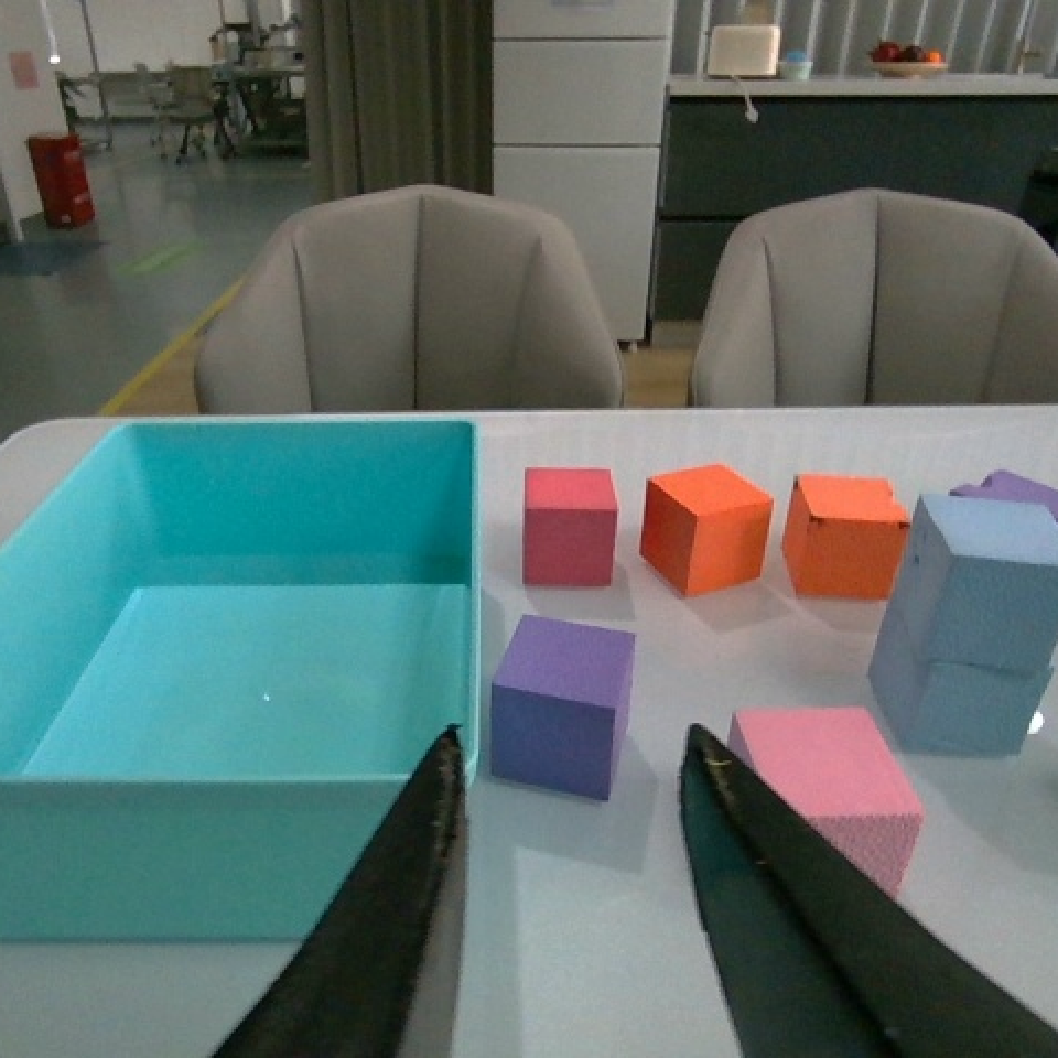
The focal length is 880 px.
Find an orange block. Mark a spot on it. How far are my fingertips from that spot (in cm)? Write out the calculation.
Where the fingertips would meet: pixel (545, 727), depth ~ 10.2 cm
Orange block: pixel (706, 516), depth ~ 54.0 cm
Forward = object depth - fingertip depth = 54.0 - 10.2 = 43.8 cm
Right of the fingertips ~ 13.7 cm
Down from the fingertips ~ -3.7 cm
Distance = sqrt(forward**2 + right**2 + down**2) = sqrt(43.8**2 + 13.7**2 + (-3.7)**2) = 46.0 cm
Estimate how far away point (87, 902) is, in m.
0.33
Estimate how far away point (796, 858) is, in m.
0.08
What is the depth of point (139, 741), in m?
0.46
